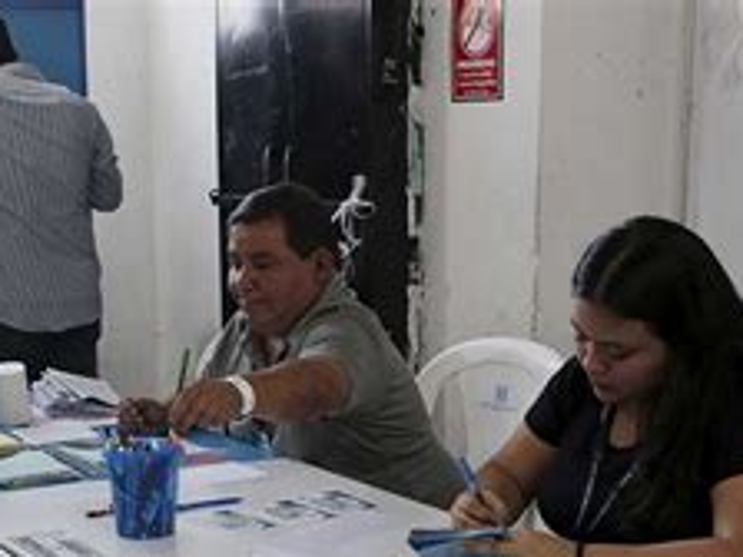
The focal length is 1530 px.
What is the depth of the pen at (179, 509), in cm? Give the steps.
Edge pixels: (84, 515), (240, 501)
Real size across the line of sight ≈ 24.5 cm
Size in the image = √((240 - 84)² + (515 - 501)²) = 157 px
Distance from the camera = focal length × real size / size in the image = 1530 × 24.5 / 157 = 238.8 cm
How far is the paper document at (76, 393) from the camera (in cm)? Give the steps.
Edge pixels: (33, 397), (120, 397)
Real size across the line of sight ≈ 19.3 cm
Size in the image = 120 - 33 = 87 px
Distance from the camera = focal length × real size / size in the image = 1530 × 19.3 / 87 = 339.4 cm
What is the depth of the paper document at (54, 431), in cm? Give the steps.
Edge pixels: (10, 431), (108, 423)
Real size across the line of sight ≈ 19.5 cm
Size in the image = √((108 - 10)² + (431 - 423)²) = 98 px
Distance from the camera = focal length × real size / size in the image = 1530 × 19.5 / 98 = 304.4 cm
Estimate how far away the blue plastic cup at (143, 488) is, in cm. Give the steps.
Edge pixels: (143, 436), (143, 540)
Real size across the line of sight ≈ 14.7 cm
Size in the image = 540 - 436 = 104 px
Distance from the camera = focal length × real size / size in the image = 1530 × 14.7 / 104 = 216.3 cm
